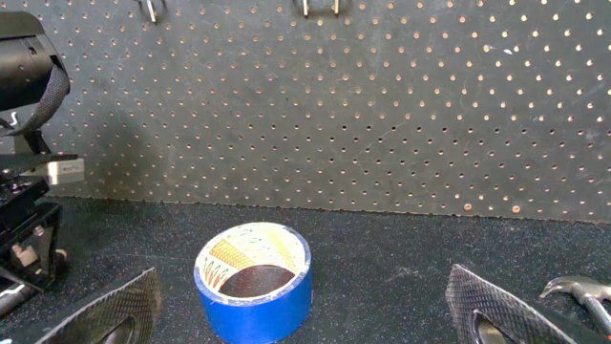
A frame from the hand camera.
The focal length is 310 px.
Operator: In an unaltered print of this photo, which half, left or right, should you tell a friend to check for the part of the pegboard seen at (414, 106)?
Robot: right
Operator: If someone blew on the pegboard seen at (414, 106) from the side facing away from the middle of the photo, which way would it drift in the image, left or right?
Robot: left
